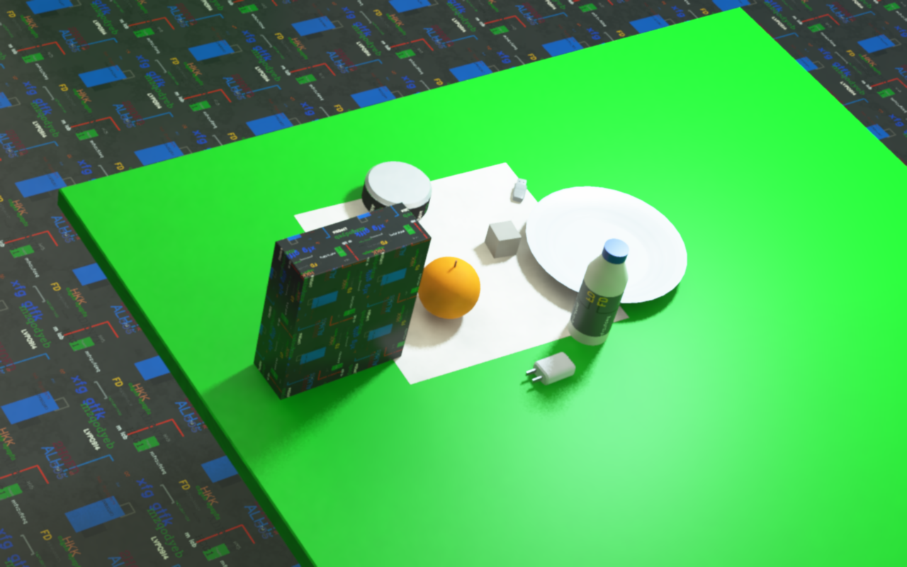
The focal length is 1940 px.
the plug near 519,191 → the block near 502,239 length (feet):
0.4
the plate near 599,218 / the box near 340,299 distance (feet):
1.6
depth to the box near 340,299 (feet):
6.9
